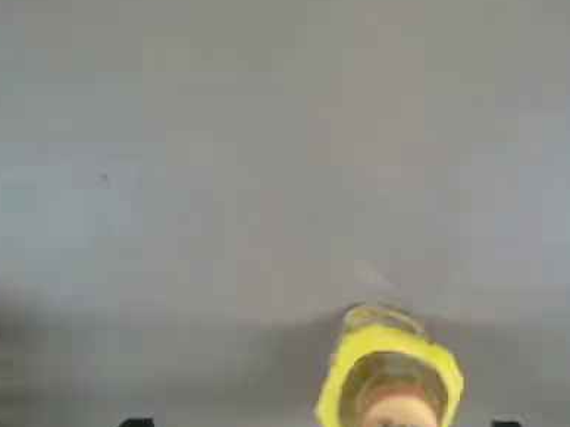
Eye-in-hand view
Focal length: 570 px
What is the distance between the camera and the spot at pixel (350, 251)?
approx. 42.9 centimetres
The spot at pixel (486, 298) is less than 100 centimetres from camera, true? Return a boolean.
true
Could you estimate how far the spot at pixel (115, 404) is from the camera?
approx. 44.4 centimetres
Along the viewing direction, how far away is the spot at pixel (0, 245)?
approx. 46.7 centimetres
